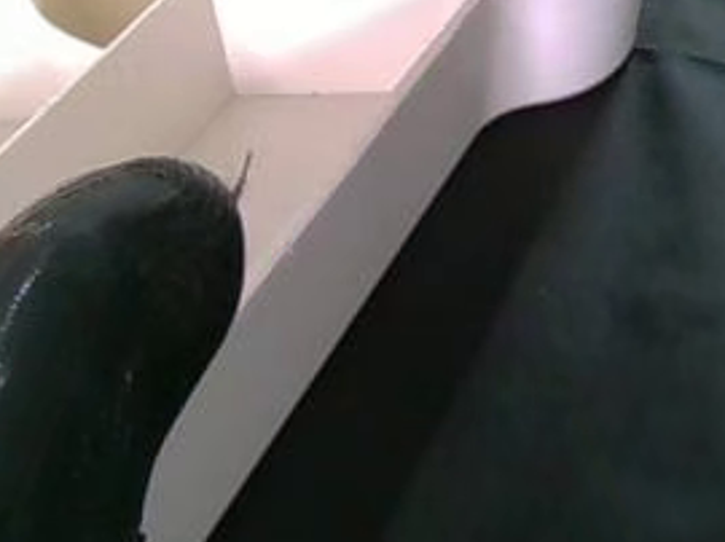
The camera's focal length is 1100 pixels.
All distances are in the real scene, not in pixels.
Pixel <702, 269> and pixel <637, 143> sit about 3.6 centimeters from each other.
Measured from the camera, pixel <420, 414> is 18.1 centimeters away.
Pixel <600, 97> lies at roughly 23.1 centimeters from the camera.
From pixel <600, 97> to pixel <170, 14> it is 9.4 centimeters.
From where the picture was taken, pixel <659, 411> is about 17.7 centimeters away.
